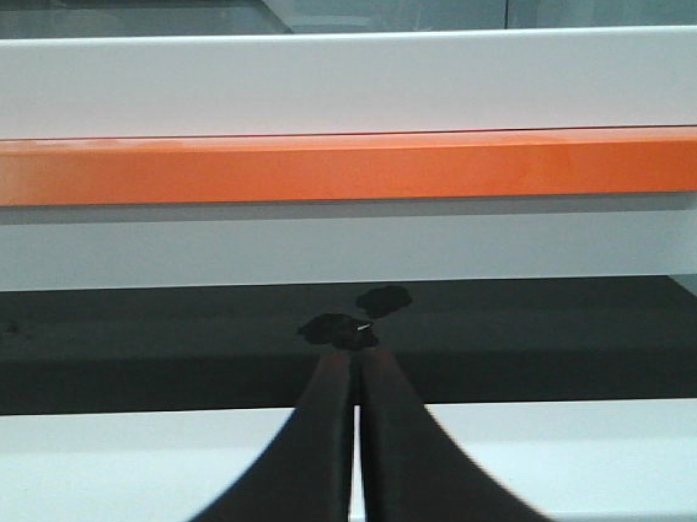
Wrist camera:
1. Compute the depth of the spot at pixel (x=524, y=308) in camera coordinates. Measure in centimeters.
43.0 cm
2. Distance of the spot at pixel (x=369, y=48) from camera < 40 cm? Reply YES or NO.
YES
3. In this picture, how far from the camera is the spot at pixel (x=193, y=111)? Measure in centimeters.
23.6 cm
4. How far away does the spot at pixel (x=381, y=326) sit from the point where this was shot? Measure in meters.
0.408 m
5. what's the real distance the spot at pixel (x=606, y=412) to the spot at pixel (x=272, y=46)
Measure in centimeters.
21.4 cm
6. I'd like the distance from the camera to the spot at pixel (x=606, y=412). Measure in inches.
10.9 in
